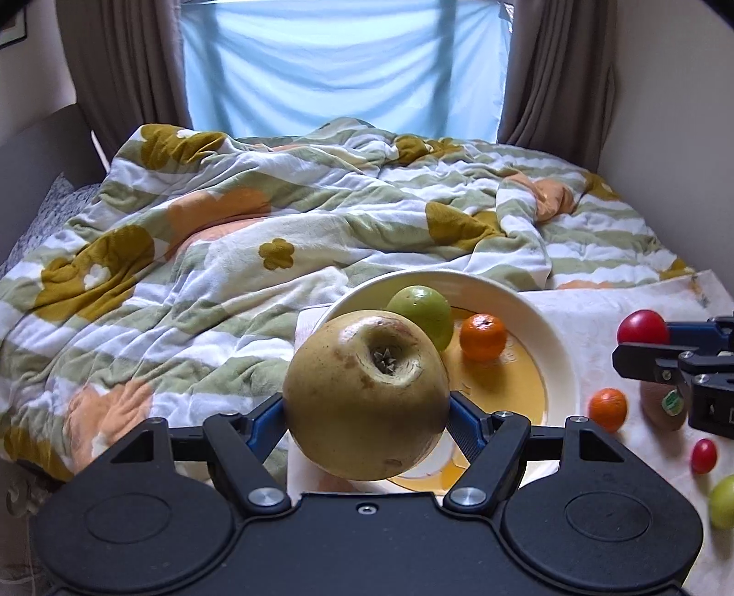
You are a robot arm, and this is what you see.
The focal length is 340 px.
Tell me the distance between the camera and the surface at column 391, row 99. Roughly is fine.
46 inches

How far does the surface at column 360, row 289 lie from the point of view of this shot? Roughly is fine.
10 inches

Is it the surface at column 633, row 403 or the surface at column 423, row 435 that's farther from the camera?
the surface at column 633, row 403

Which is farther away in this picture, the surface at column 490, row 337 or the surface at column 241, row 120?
the surface at column 241, row 120

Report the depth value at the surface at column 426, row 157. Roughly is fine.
36 inches

